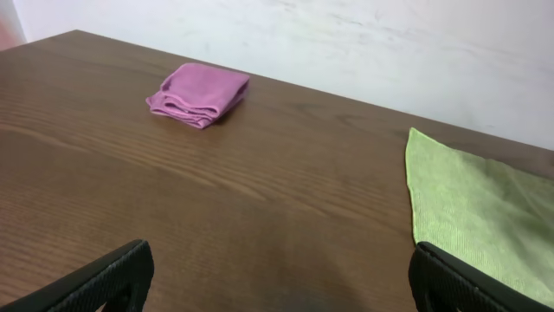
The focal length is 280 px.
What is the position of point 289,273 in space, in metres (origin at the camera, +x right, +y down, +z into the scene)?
(0.010, 0.110, 0.266)

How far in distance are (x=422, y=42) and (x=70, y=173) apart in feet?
2.03

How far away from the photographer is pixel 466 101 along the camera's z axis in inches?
23.32

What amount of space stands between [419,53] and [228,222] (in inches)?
20.07

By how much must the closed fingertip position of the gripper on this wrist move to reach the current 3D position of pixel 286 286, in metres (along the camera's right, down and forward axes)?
(0.008, 0.084, 0.160)

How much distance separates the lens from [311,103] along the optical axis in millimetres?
557

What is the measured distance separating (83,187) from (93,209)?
1.38 inches

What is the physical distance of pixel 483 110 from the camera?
595 millimetres

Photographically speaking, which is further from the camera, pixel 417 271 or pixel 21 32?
pixel 21 32

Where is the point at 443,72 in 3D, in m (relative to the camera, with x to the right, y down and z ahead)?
(0.337, -0.173, 0.572)

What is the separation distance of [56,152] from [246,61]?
16.50 inches

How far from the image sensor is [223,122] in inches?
17.62

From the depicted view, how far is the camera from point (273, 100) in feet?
1.76

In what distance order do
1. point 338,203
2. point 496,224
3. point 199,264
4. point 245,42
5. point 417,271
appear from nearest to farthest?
point 417,271
point 199,264
point 338,203
point 496,224
point 245,42

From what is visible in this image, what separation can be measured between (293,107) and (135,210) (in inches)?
13.19

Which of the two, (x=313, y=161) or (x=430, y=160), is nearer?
(x=313, y=161)

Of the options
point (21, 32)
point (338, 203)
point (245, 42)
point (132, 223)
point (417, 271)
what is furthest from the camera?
point (21, 32)

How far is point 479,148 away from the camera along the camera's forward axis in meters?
0.54

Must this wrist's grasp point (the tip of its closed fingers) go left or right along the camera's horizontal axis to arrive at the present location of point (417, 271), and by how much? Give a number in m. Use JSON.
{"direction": "right", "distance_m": 0.046}

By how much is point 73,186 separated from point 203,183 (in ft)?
0.45

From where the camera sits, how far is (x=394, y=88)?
609 mm

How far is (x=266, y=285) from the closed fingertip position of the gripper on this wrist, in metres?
0.18

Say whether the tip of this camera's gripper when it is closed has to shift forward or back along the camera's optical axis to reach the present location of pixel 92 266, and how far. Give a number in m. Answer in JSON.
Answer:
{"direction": "back", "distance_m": 0.024}

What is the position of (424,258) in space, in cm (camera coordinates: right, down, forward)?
(4.5, 3.2, 8.6)

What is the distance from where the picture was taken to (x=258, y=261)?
0.27 m

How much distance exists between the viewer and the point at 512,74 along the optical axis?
0.55 meters

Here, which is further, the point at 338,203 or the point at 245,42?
the point at 245,42
